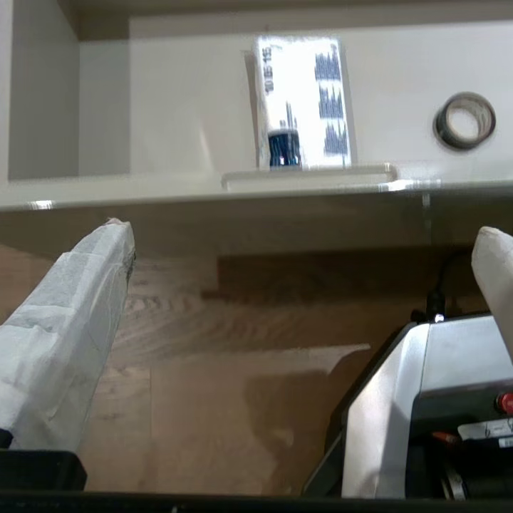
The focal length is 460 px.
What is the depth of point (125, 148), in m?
0.521
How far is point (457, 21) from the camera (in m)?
0.548
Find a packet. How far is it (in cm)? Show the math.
Position in the image: (303, 101)
Endpoints: (260, 105), (344, 97)
Size in the image = sqrt((344 - 260)^2 + (105 - 97)^2) = 84 px
Actual size ≈ 9.3 cm
Depth = focal length * actual size / size in the image = 460 * 9.3 / 84 = 50.9 cm
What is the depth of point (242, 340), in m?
0.868
